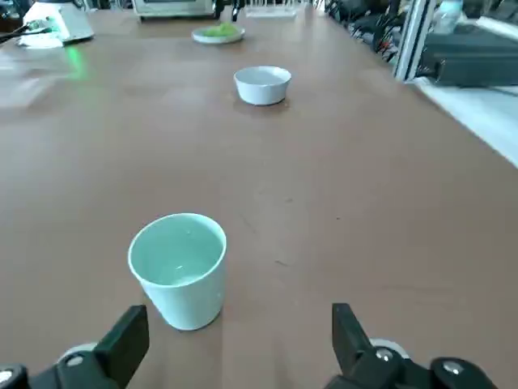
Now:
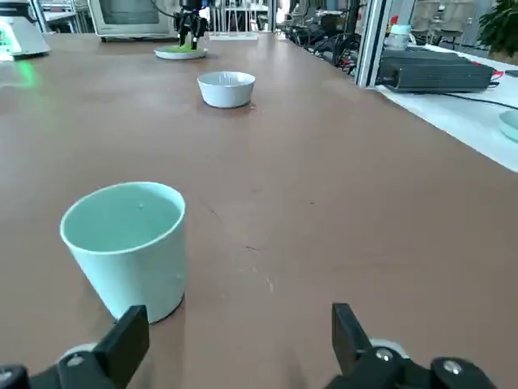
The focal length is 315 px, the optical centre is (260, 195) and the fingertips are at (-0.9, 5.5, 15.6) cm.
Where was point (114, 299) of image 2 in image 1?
[172, 316]
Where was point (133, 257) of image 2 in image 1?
[188, 289]
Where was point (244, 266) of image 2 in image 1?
[273, 280]
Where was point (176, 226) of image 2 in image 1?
[219, 263]
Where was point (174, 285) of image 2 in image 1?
[214, 301]
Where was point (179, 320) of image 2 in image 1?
[217, 329]
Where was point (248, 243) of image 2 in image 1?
[277, 258]
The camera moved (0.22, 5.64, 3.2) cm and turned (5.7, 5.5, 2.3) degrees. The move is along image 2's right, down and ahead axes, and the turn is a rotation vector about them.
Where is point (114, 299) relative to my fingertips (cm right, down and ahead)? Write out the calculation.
Same point in image 1: (172, 316)
Lens distortion: small
Without the rotation = (172, 316) rotated by (-5.7, -5.5, -2.3) degrees = (139, 363)
Parallax in y = 363 - 299 = 64 px
Pixels from centre = 363 - 195 = 168 px
Depth = (focal length · move down - pixels from centre · move ahead) / parallax = (315 · 5.64 - 168 · 3.2) / 64 = (1776.6 - 537.6) / 64 = 1239 / 64 = 19.4 cm
Right of the camera = (x - centre x) · depth / focal length = (114 - 260) · 19.4 / 315 = -9.0 cm
Down from the camera = (y - centre y) · depth / focal length = (299 - 195) · 19.4 / 315 = 6.4 cm
From the fingertips = (right, down, depth) - fingertips = (-9.0, 6.4, 19.4) - (-0.9, 5.5, 15.6) = (-8.1, 0.9, 3.8) cm
Would the fingertips close on that exact spot? no
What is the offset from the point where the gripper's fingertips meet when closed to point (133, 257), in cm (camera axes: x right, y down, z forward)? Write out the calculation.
Same point in image 1: (188, 289)
Lens distortion: small
Without the rotation = (188, 289) rotated by (-5.7, -5.5, -2.3) degrees = (157, 331)
Parallax in y = 331 - 257 = 74 px
Pixels from centre = 331 - 195 = 136 px
Depth = (focal length · move down - pixels from centre · move ahead) / parallax = (315 · 5.64 - 136 · 3.2) / 74 = (1776.6 - 435.2) / 74 = 1341.4 / 74 = 18.1 cm
Right of the camera = (x - centre x) · depth / focal length = (133 - 260) · 18.1 / 315 = -7.3 cm
Down from the camera = (y - centre y) · depth / focal length = (257 - 195) · 18.1 / 315 = 3.6 cm
From the fingertips = (right, down, depth) - fingertips = (-7.3, 3.6, 18.1) - (-0.9, 5.5, 15.6) = (-6.4, -1.9, 2.5) cm
Would the fingertips close on that exact spot? no
